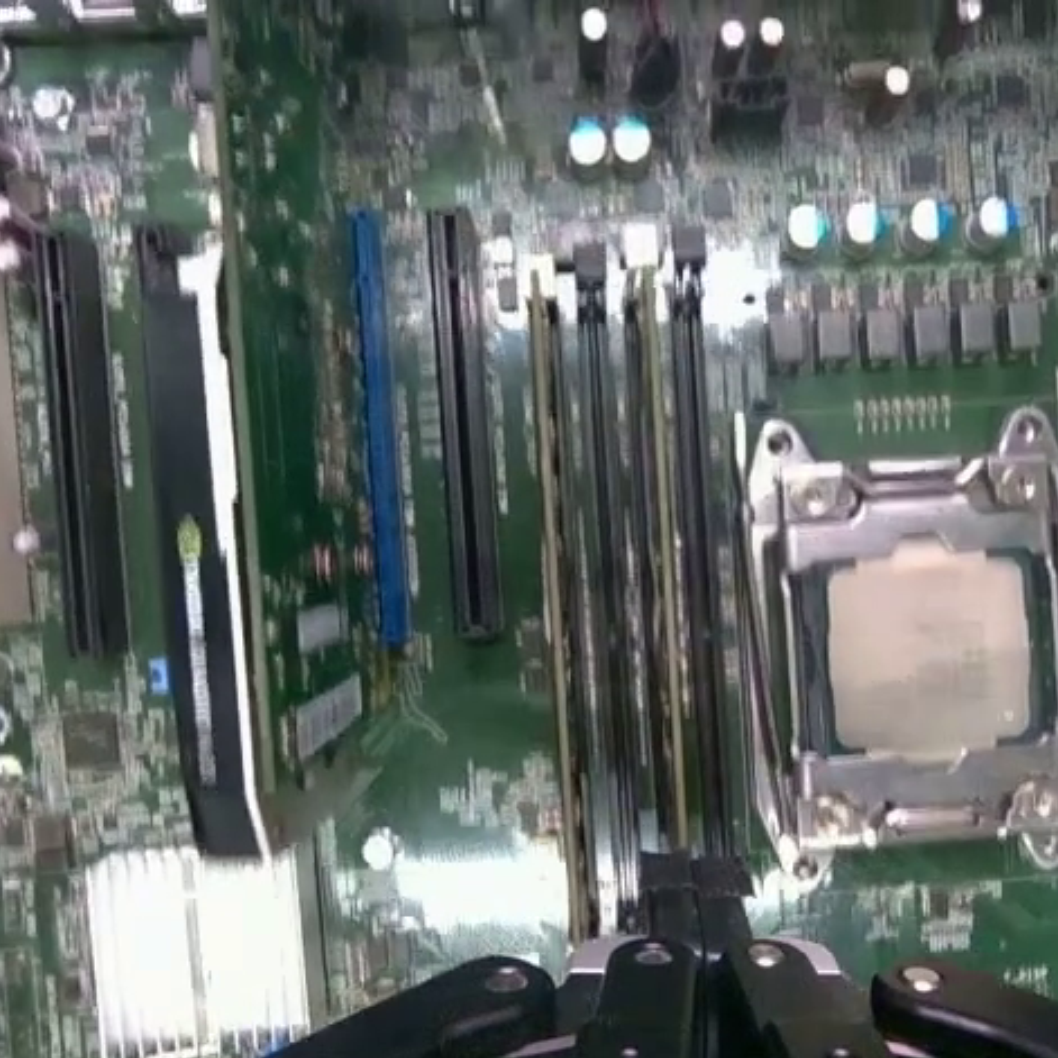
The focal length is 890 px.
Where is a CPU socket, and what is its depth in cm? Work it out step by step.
Position in the image: (931, 652)
Endpoints: (916, 458), (928, 837)
Apparent size = sqrt((928 - 916)^2 + (837 - 458)^2) = 379 px
Physical size: about 8.3 cm
Depth = focal length * physical size / apparent size = 890 * 8.3 / 379 = 19.5 cm
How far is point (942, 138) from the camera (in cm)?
19.5
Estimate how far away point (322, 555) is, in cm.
14.9
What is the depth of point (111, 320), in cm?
19.0
